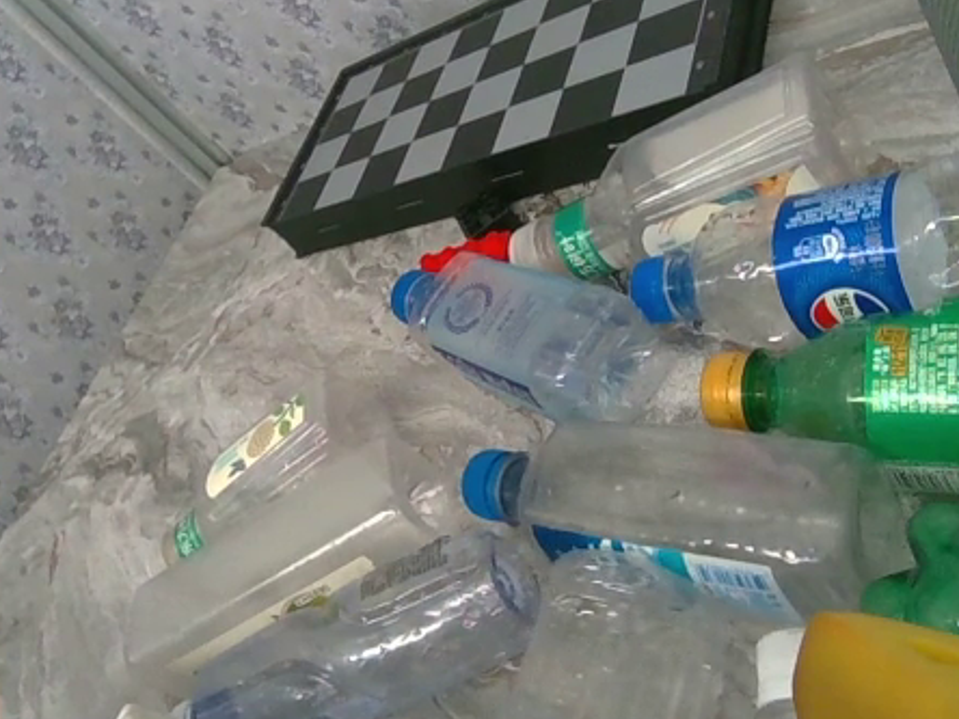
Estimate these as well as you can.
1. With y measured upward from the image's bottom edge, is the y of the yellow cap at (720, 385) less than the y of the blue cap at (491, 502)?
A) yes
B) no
B)
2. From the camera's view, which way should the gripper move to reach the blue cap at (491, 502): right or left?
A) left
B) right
B)
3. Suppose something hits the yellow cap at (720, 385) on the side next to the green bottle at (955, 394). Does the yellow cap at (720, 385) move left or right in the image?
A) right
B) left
B)
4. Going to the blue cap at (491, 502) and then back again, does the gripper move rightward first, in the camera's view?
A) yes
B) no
A)
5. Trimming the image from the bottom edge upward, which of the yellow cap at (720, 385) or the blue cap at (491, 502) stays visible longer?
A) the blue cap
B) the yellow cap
B)
